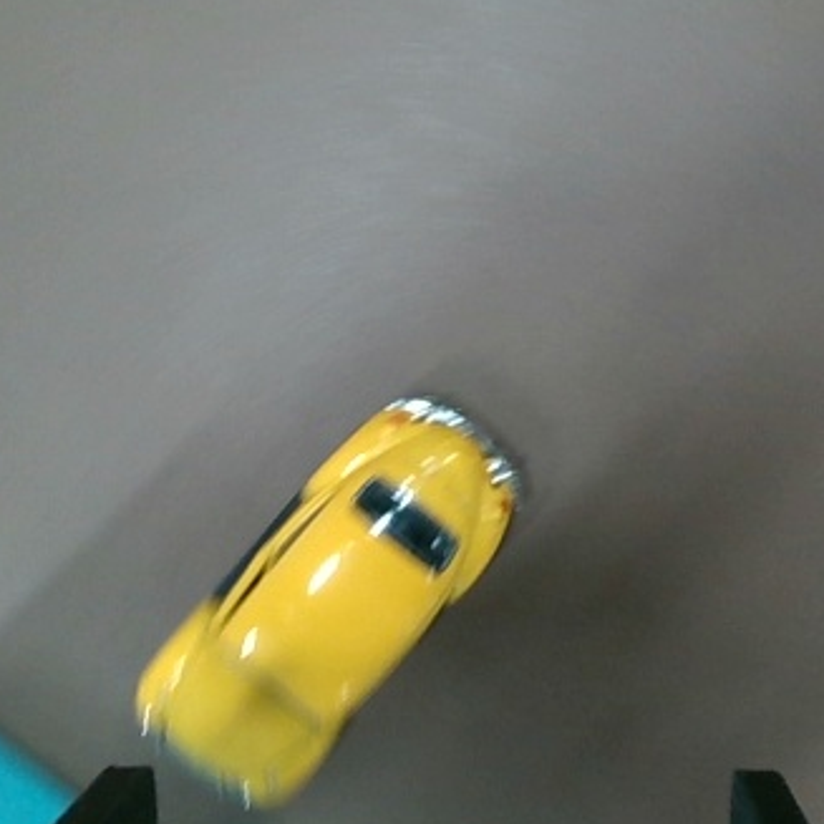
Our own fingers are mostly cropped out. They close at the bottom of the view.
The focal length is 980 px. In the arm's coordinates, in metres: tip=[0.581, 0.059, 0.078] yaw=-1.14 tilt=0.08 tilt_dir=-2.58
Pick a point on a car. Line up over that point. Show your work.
Car: at (396, 525)
Going straight down, the gripper lands at: (464, 622)
Error right in the picture ~ -0.012 m
Error up in the picture ~ 0.034 m
Picture right, in the arm's axes = (cos(yaw), sin(yaw)) = (cos(-1.14), sin(-1.14)) = (0.418, -0.909)
Picture up, in the arm's axes = (-sin(yaw), cos(yaw)) = (0.909, 0.418)
Move = error right * picture right + error up * picture up = -0.012 * (0.418, -0.909) + 0.034 * (0.909, 0.418) = (0.026, 0.025) m
New position = tip + move = (0.581, 0.059) + (0.026, 0.025) = (0.607, 0.084) m
Distance to move = sqrt(0.026**2 + 0.025**2) = 0.036 m
Lined up before moving (within 0.02 m)? 0.036 >= 0.02, so no
